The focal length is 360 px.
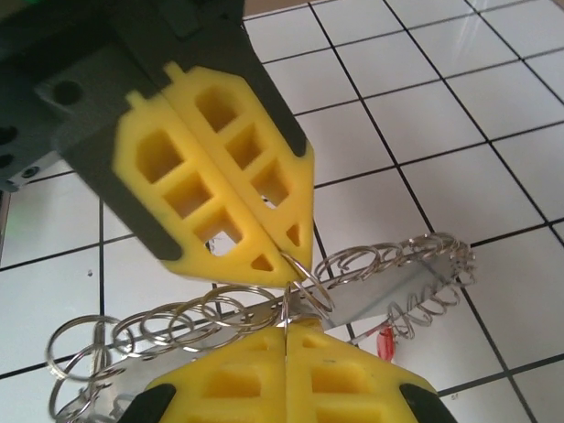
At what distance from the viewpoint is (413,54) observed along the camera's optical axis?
0.446 metres

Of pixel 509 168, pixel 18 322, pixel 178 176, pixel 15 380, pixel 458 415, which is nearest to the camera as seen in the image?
pixel 178 176

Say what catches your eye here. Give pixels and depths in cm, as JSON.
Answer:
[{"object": "red tag", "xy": [385, 343], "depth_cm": 27.3}]

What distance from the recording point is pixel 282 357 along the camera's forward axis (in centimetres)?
7.3

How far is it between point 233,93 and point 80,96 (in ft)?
0.114

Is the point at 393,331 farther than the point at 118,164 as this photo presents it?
Yes

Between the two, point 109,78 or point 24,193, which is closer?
point 109,78

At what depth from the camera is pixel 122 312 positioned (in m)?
0.307

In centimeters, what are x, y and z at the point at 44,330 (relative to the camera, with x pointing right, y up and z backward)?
(-20.4, -10.2, -30.4)

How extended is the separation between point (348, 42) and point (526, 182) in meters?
0.270

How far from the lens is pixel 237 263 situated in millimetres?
92

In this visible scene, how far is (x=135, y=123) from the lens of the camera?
0.265 ft

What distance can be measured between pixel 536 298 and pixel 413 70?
0.281 meters

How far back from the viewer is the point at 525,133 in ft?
1.224

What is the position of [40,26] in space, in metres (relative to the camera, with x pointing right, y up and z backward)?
(-0.052, 0.040, -0.077)

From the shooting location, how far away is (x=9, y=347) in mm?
299

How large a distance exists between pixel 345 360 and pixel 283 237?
3.6 cm

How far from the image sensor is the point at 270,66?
0.454m
